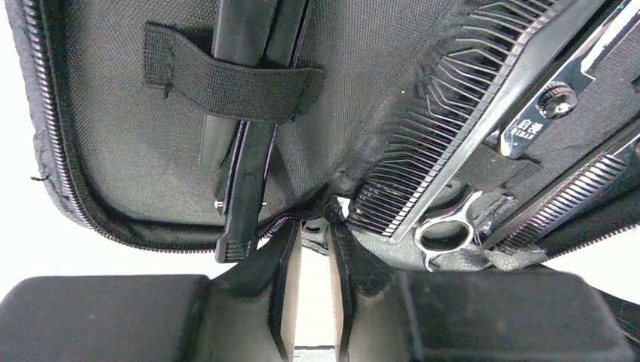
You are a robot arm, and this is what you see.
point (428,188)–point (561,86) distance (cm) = 4.8
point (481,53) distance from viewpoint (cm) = 8.1
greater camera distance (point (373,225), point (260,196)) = point (373,225)
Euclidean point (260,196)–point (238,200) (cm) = 0.7
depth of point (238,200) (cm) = 11.2
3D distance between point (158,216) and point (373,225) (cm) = 8.6
